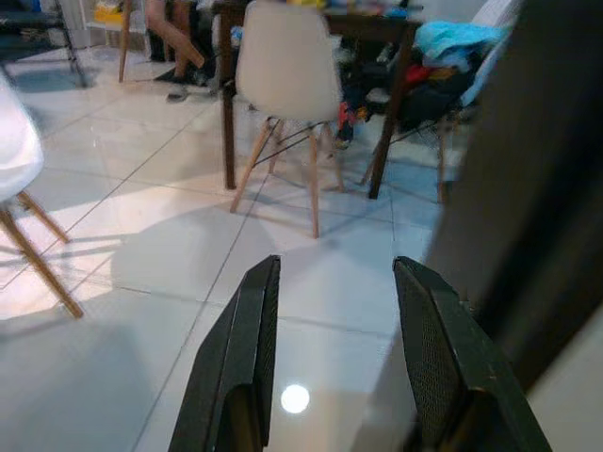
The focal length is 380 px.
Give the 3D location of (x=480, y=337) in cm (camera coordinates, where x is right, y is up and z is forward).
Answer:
(3.5, -2.3, 7.5)

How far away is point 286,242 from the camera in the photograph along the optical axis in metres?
1.28

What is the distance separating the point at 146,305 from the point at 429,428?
3.464 ft

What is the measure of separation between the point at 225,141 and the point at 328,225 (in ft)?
1.58

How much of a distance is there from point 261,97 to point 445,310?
3.702 feet

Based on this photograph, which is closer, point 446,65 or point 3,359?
point 3,359

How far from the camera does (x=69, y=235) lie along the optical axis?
119.9cm

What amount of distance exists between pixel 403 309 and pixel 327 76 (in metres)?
1.03

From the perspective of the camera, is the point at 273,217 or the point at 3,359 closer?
the point at 3,359

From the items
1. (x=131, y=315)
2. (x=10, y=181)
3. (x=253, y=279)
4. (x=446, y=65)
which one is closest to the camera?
(x=253, y=279)

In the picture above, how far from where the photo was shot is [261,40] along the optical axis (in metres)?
1.01

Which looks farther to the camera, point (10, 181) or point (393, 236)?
point (393, 236)

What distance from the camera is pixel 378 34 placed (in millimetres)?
1136

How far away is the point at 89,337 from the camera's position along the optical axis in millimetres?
930

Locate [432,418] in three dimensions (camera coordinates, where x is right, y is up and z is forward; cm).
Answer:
(2.6, -4.0, 7.6)

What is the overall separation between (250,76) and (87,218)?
2.359 ft

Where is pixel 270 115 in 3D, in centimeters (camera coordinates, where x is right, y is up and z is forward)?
(-10.0, 32.8, 118.8)

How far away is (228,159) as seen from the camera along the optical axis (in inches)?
56.29

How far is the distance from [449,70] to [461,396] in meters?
1.44

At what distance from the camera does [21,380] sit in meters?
0.84

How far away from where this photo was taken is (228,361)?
70 millimetres

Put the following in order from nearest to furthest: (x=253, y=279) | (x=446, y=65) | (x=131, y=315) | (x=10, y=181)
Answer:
(x=253, y=279) → (x=10, y=181) → (x=131, y=315) → (x=446, y=65)

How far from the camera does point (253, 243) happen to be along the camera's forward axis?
4.129 ft
